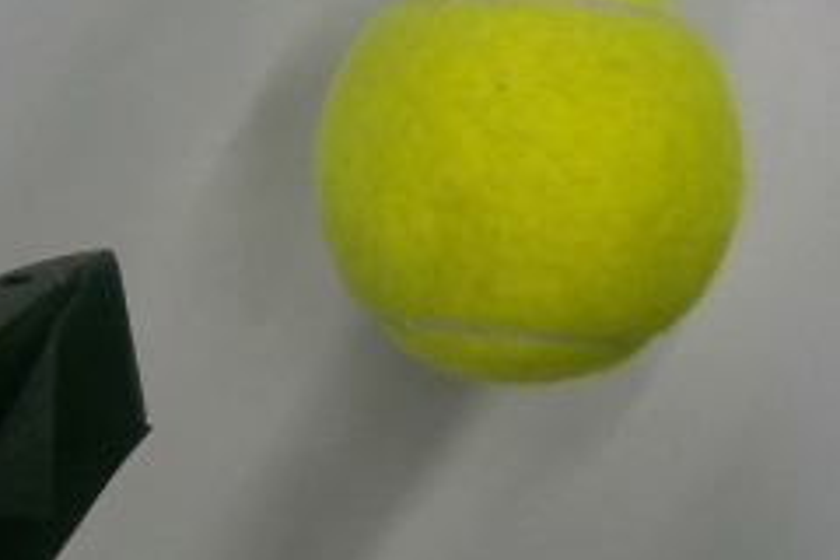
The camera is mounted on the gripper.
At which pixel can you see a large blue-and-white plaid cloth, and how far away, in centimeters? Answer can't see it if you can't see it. can't see it
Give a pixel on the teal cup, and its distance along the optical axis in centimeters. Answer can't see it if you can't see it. can't see it
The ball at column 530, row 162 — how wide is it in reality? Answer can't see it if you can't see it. roughly 5.8 cm
